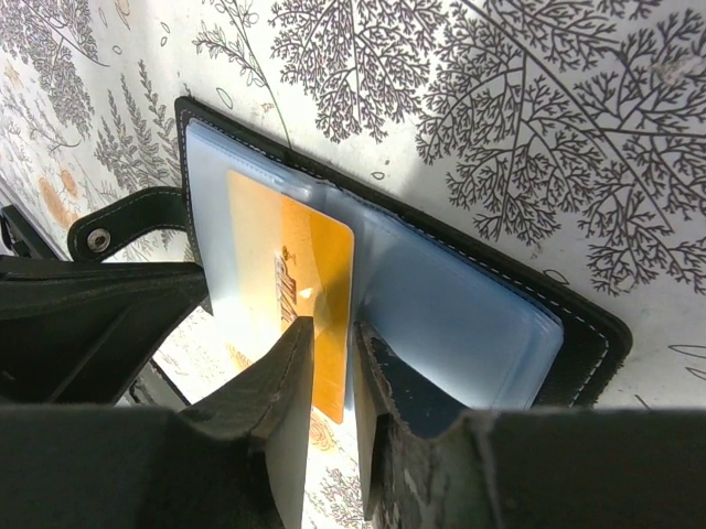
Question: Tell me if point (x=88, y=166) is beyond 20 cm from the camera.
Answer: Yep.

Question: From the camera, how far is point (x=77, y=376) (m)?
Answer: 0.179

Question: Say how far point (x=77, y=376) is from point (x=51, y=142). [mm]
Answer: 172

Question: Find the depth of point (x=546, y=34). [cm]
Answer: 8.7

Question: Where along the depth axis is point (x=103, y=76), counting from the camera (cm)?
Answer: 20.1

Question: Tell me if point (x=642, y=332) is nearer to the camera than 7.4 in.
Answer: Yep.

